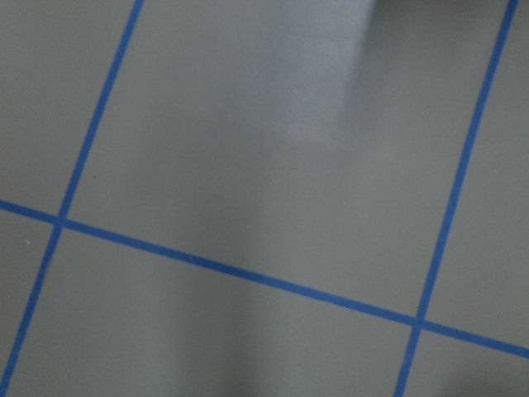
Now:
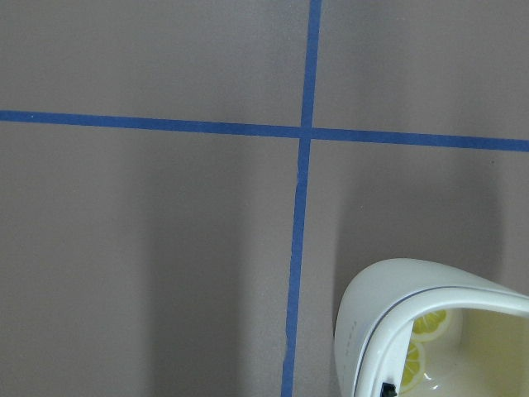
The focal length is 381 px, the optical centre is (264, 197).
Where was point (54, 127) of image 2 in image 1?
[208, 273]
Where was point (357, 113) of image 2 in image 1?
[465, 319]
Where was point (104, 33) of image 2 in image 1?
[270, 205]
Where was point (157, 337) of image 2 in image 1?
out of view
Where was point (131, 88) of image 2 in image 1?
[283, 255]
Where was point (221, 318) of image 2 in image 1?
out of view
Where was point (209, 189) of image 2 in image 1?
[330, 356]
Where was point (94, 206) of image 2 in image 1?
[228, 349]
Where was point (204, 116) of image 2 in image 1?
[339, 293]
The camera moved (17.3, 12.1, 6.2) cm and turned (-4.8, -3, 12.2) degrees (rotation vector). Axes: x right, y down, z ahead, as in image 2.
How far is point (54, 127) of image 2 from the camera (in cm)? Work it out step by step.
In image 1: (208, 273)
Lens distortion: small
Corrected for the turn = (208, 273) rotated by (4.8, 3, -12.2) degrees = (242, 248)
Disparity in x = 242 - 54 = 188 px
Pixels from centre = 242 - 264 = -22 px
Depth = (focal length * move right - pixels from centre * move ahead) / disparity = (381 * 17.3 - (-22) * 6.2) / 188 = (6591.3 - (-136.4)) / 188 = 6727.7 / 188 = 35.8 cm
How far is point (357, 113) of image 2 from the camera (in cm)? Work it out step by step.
In image 1: (465, 319)
Lens distortion: small
Corrected for the turn = (465, 319) rotated by (4.8, 3, -12.2) degrees = (506, 241)
Disparity in x = 506 - 357 = 149 px
Pixels from centre = 506 - 264 = 242 px
Depth = (focal length * move right - pixels from centre * move ahead) / disparity = (381 * 17.3 - 242 * 6.2) / 149 = (6591.3 - 1500.4) / 149 = 5090.9 / 149 = 34.2 cm
